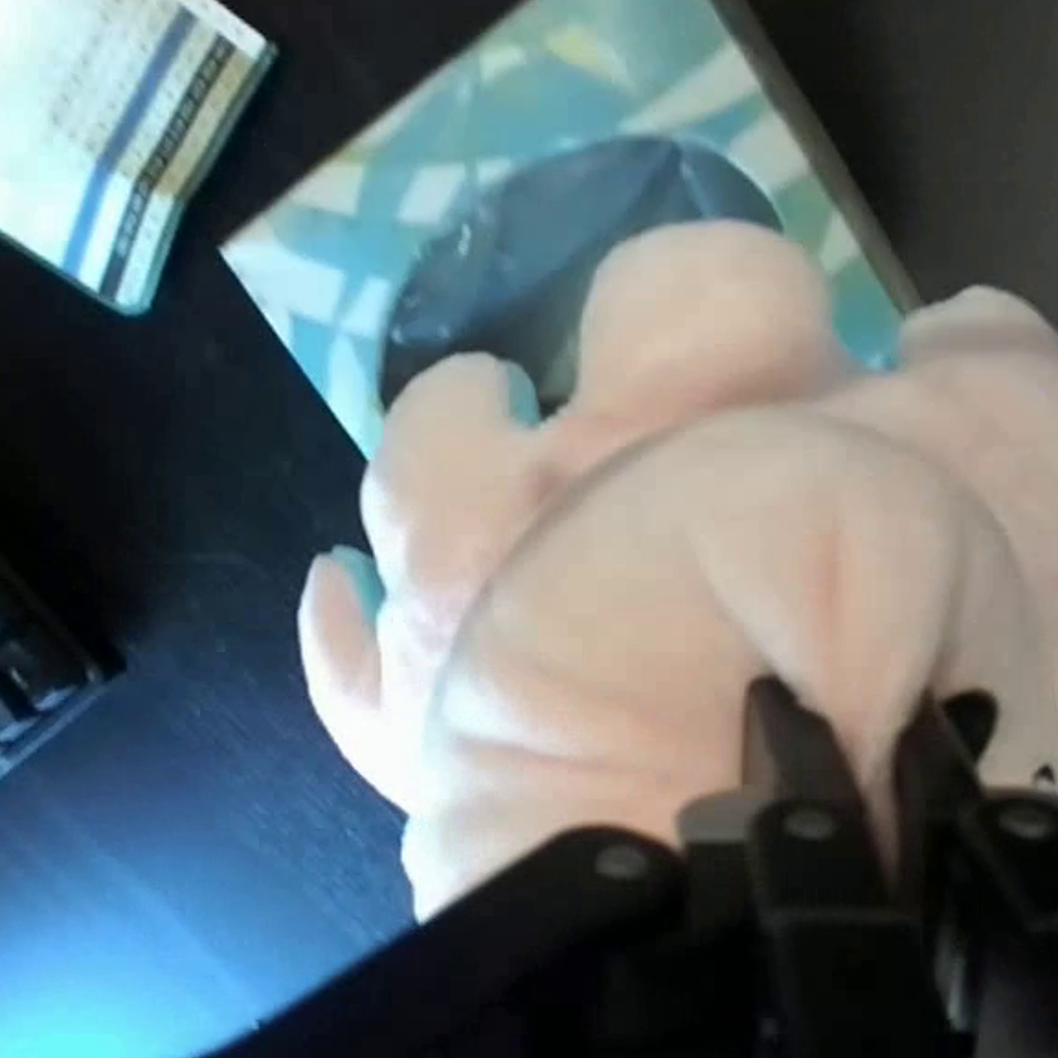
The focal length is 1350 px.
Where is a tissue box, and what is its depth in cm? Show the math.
Pixel: (608, 125)
Edges: (330, 404), (808, 116)
Size in pixels = sqrt((808 - 330)^2 + (404 - 116)^2) = 558 px
True size: about 11.5 cm
Depth = focal length * true size / size in pixels = 1350 * 11.5 / 558 = 27.8 cm
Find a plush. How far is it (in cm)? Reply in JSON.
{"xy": [796, 515], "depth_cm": 16.3}
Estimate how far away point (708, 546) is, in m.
0.164
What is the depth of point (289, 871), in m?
0.500
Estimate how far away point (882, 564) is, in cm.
16.0
